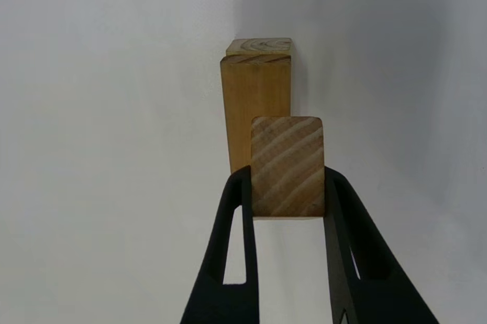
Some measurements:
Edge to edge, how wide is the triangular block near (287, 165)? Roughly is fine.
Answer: 1 in
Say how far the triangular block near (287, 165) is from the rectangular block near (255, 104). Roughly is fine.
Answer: 2 in
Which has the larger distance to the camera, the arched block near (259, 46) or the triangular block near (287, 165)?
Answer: the arched block
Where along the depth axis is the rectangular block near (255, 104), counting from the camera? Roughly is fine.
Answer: 6 in
